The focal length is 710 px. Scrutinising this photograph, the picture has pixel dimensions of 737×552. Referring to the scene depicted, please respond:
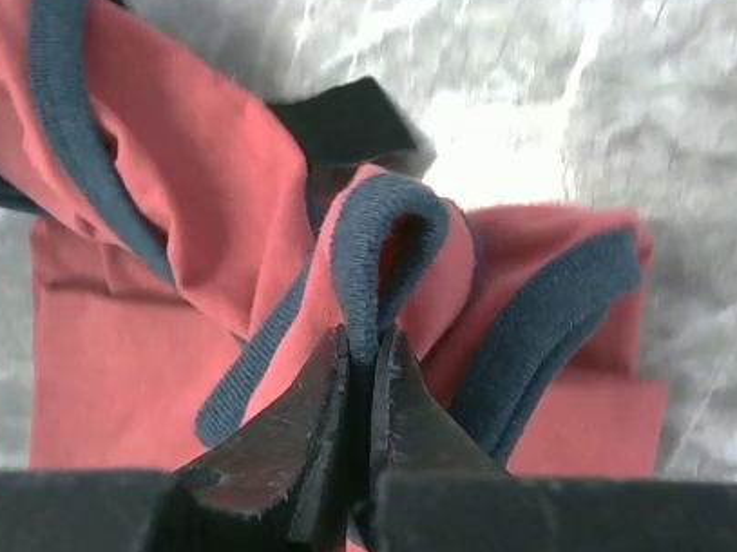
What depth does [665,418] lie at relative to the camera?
21.6 cm

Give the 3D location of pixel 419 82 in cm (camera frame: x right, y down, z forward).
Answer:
(1.8, -6.8, 24.9)

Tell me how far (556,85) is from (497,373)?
0.109 metres

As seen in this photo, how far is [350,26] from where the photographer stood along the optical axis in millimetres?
260

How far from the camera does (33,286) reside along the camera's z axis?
1.051 feet

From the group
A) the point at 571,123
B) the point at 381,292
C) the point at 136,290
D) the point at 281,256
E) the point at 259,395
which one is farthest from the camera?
the point at 136,290

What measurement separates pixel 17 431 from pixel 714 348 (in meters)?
0.310

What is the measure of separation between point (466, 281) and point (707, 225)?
91mm

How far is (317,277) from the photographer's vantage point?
145mm

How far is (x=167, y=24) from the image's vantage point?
0.299 m

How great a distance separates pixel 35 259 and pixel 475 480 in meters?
0.323

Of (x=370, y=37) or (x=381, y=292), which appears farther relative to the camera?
(x=370, y=37)

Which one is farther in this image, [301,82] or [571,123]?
[301,82]

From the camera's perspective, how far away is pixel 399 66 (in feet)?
0.827

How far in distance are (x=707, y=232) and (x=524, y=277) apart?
7.4cm

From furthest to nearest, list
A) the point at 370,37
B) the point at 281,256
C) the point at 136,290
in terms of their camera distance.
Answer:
the point at 136,290 > the point at 370,37 > the point at 281,256

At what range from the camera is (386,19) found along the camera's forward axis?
254 mm

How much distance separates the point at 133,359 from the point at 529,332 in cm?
18.5

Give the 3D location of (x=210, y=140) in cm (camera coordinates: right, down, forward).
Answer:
(-5.2, -4.5, 23.5)

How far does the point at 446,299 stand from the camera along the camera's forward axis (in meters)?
0.160

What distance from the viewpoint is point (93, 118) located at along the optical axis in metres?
0.223

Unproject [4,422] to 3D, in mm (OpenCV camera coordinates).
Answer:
(-177, 71, 351)

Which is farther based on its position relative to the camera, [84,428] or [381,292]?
[84,428]
